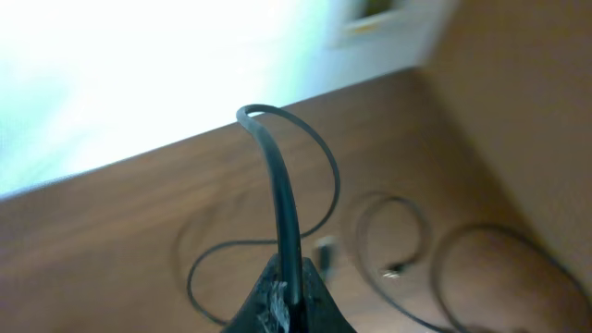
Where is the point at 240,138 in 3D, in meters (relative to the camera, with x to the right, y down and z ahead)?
(-0.108, -0.054, 0.607)

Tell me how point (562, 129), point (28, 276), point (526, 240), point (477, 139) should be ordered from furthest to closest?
point (477, 139)
point (526, 240)
point (28, 276)
point (562, 129)

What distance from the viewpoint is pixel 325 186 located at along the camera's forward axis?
569 millimetres

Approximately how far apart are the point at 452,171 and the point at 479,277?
196 mm

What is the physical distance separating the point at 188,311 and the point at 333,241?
0.857 ft

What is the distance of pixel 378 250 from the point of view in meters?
0.52

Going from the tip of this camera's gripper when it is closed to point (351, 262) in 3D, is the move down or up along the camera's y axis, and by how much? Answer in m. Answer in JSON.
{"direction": "down", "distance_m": 0.130}

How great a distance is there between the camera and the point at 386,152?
603 millimetres

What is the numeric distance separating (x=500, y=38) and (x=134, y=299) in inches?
28.87

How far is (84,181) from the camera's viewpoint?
1.833 ft

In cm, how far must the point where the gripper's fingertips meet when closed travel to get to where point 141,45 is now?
40.5

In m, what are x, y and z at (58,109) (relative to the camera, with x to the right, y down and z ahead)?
(-0.334, -0.079, 0.423)

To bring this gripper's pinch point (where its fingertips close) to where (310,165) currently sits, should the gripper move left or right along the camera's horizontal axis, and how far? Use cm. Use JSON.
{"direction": "right", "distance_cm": 3.3}

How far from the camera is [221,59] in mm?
465

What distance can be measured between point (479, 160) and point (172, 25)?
59.7 centimetres

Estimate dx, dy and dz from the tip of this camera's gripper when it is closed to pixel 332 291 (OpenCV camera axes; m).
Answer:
(0.064, 0.172, 0.395)

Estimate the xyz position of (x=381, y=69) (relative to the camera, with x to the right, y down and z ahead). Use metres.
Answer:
(0.197, -0.213, 0.669)

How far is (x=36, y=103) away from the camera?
0.40 metres

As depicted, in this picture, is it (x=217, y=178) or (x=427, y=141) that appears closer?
(x=217, y=178)

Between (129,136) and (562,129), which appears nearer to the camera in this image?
(562,129)

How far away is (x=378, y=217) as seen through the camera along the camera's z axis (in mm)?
545

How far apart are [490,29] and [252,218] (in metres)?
0.52

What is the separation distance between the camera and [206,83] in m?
0.50

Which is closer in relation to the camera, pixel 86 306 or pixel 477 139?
pixel 86 306

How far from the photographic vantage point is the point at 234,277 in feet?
1.63

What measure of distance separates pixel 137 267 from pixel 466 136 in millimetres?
675

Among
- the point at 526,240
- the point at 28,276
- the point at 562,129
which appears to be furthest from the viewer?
the point at 526,240
